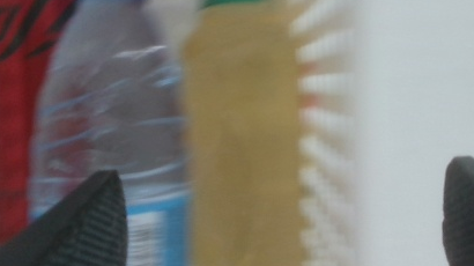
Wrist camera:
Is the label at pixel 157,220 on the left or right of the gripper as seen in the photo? left
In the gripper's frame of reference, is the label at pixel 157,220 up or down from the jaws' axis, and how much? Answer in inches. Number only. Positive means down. 2.0
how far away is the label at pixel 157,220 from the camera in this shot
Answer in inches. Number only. 7.8
